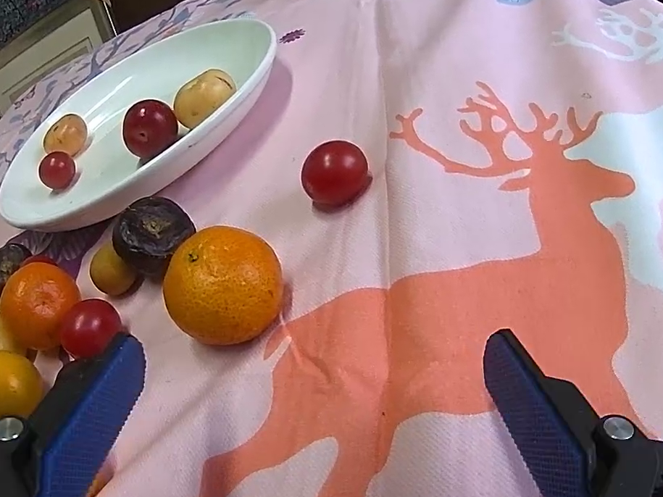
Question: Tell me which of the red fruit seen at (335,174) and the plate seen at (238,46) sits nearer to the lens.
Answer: The red fruit

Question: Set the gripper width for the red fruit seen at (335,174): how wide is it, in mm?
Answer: 31 mm

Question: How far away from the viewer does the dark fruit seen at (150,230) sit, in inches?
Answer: 8.1 in

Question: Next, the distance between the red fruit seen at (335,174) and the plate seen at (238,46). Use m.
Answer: 0.212 m

